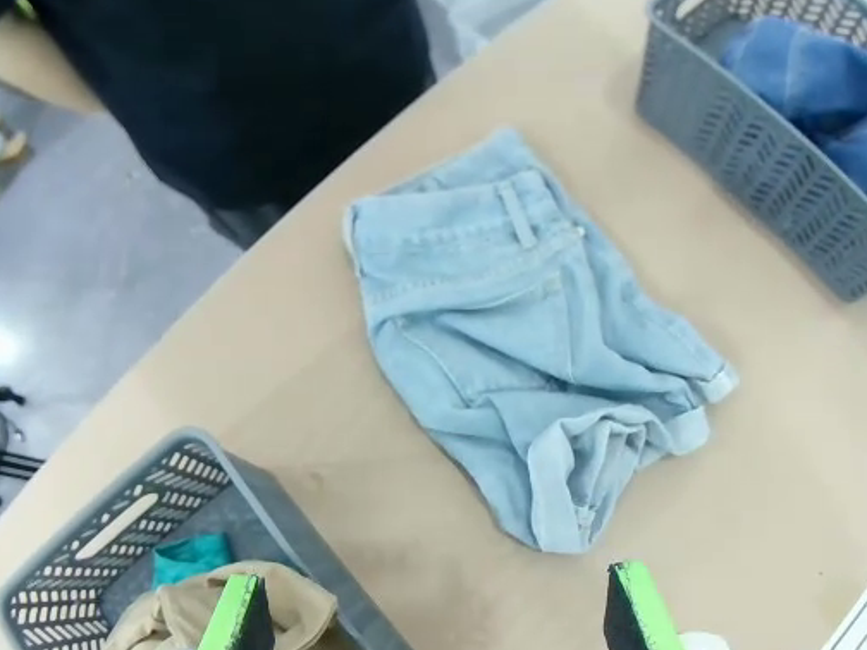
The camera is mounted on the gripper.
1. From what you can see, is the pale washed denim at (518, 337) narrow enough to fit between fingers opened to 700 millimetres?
Yes
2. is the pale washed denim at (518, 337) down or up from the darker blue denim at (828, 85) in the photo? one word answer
Down
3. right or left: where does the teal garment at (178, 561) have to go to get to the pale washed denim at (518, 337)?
Right
